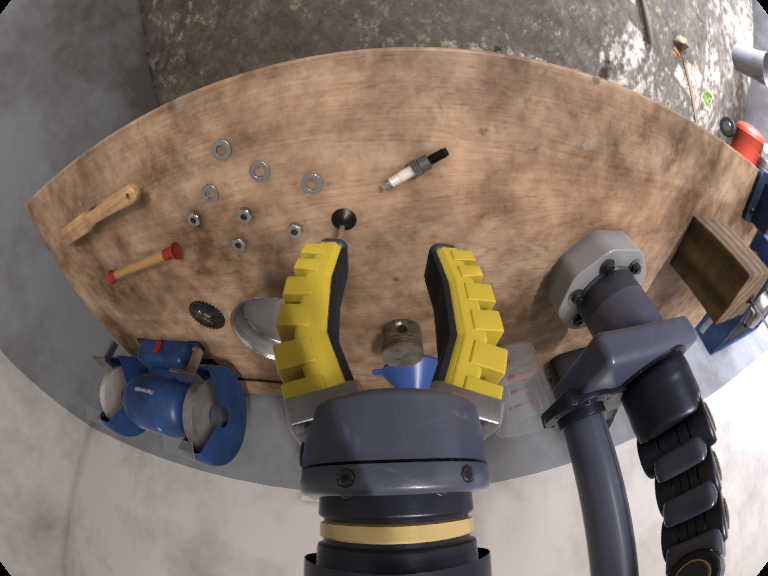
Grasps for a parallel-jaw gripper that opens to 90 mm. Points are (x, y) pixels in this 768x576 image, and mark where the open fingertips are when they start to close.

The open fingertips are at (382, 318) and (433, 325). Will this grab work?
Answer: No

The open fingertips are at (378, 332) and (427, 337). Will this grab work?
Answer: Yes

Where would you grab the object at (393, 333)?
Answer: [[374, 340], [428, 337]]

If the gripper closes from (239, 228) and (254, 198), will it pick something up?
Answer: Yes

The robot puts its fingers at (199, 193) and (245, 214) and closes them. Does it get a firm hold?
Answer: No

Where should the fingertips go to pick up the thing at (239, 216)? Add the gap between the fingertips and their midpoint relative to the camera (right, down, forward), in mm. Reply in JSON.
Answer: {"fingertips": [[232, 203], [260, 224]], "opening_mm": 41, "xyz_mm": [-155, -84, 289]}

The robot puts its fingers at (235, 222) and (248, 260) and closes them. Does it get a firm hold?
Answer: Yes

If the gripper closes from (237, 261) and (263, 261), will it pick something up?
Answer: No

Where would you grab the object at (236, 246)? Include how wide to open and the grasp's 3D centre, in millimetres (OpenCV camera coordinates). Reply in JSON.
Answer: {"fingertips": [[227, 242], [254, 242]], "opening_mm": 38, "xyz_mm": [-175, -56, 315]}

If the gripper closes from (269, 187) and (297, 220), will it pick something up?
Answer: No

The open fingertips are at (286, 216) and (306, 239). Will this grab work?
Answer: Yes

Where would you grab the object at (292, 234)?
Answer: [[286, 212], [303, 243]]

